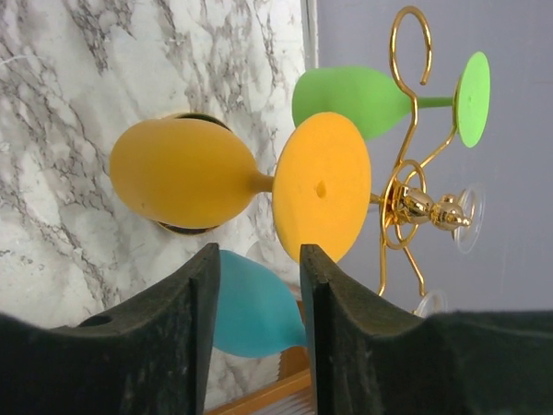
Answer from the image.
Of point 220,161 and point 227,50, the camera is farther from point 227,50.
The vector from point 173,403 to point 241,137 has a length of 18.4 in.
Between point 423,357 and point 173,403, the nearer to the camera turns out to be point 423,357.
